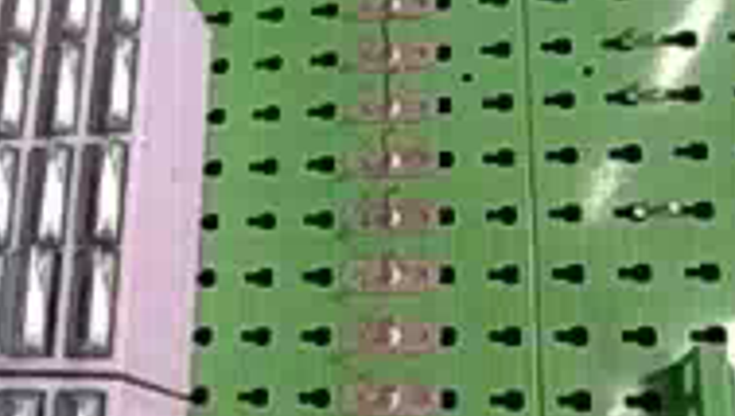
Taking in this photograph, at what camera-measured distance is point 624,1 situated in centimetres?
74.8

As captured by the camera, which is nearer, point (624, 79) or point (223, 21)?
point (624, 79)

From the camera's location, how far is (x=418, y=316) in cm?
67.6

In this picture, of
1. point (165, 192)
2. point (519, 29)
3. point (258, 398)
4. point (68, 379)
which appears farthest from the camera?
point (519, 29)

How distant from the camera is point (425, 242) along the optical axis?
696mm

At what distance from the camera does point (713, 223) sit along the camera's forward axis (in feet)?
2.23

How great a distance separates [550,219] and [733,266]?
139 millimetres

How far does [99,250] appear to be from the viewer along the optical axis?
0.55 metres

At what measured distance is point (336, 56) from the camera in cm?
76.4

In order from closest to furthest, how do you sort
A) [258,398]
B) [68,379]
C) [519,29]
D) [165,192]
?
1. [68,379]
2. [165,192]
3. [258,398]
4. [519,29]

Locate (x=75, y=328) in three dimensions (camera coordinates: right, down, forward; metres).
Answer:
(-0.195, 0.080, 0.540)

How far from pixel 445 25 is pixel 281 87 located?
15.3cm

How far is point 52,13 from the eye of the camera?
622mm

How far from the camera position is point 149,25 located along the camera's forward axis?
61.5 centimetres

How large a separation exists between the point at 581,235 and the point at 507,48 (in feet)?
0.58

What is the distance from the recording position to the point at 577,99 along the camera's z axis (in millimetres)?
723

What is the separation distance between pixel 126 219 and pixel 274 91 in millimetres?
240

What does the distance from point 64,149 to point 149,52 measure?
0.10 metres

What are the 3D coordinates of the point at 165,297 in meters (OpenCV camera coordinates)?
(-0.154, 0.068, 0.622)

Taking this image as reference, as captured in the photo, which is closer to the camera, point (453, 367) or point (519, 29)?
point (453, 367)

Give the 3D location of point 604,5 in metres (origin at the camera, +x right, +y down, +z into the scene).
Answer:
(0.198, -0.170, 0.749)

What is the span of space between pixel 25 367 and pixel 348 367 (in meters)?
0.25
